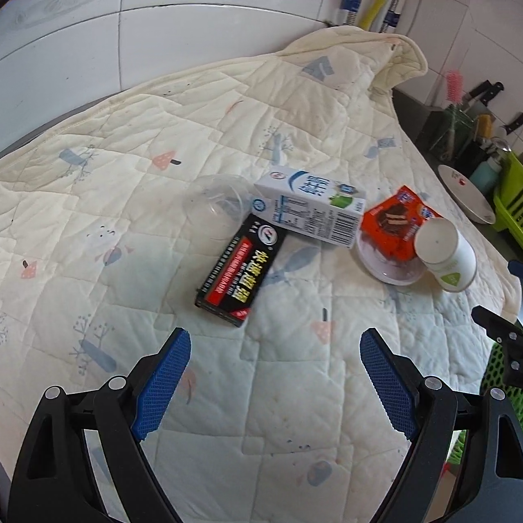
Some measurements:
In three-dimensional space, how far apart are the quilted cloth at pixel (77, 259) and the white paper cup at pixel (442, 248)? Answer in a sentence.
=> The quilted cloth at pixel (77, 259) and the white paper cup at pixel (442, 248) sit about 371 millimetres from each other.
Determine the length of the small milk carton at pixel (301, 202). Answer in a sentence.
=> End to end, the small milk carton at pixel (301, 202) spans about 103 millimetres.
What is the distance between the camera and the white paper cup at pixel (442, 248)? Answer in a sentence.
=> The camera is separated from the white paper cup at pixel (442, 248) by 214 millimetres.
